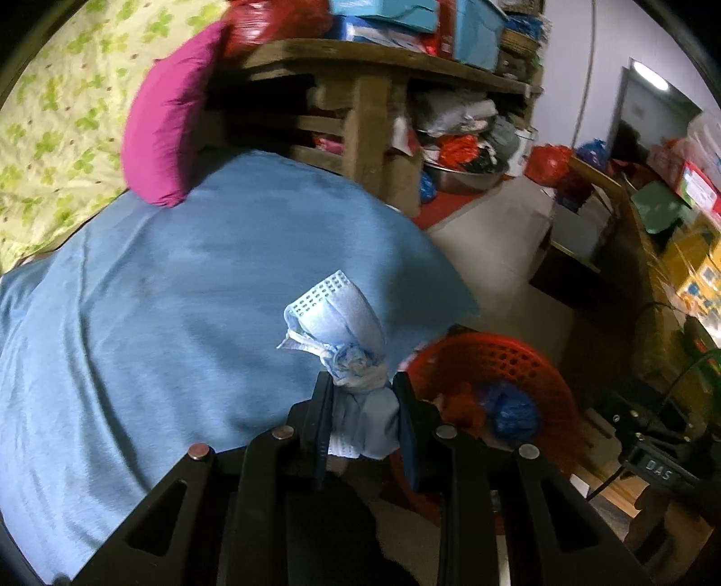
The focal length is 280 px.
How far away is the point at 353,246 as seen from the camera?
309 millimetres

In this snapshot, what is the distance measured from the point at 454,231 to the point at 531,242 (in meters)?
0.373

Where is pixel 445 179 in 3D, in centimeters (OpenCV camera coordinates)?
(40.0, -60.3, 113.8)

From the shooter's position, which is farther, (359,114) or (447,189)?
(447,189)

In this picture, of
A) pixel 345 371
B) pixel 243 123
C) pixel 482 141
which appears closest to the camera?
pixel 345 371

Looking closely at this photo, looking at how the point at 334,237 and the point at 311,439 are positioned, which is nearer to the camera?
the point at 311,439

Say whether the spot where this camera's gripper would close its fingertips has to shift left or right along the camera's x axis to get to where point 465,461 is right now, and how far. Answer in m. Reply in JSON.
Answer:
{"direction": "right", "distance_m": 0.030}

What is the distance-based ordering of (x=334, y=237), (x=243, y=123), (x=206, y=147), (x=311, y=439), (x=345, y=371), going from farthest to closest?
(x=243, y=123) > (x=206, y=147) > (x=334, y=237) > (x=345, y=371) > (x=311, y=439)

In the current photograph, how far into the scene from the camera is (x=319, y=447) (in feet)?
0.247

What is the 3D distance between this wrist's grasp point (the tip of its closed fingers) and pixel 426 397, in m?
0.251

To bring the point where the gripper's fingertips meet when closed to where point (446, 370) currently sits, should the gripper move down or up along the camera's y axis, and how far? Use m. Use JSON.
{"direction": "down", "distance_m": 0.045}

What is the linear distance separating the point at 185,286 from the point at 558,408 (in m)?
0.478

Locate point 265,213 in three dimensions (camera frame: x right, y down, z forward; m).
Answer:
(-0.132, -0.136, 0.358)

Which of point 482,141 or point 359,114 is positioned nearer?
point 359,114

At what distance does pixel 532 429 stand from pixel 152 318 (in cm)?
46.0

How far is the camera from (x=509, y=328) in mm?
747

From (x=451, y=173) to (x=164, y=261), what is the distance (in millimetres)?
1179

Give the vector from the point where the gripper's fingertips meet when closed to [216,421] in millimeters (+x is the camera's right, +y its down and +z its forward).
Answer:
(-117, 57, 62)

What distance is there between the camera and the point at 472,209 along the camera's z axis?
3.755 feet

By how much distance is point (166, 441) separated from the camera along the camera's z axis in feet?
0.568

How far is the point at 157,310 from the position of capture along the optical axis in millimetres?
250

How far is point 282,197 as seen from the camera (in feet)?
1.253

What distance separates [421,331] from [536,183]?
1781 mm

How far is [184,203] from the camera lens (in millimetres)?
398

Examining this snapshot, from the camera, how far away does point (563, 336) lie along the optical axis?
28.08 inches

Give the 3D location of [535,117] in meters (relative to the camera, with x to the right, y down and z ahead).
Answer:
(1.308, -1.428, 1.370)

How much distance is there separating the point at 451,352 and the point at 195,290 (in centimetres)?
30.9
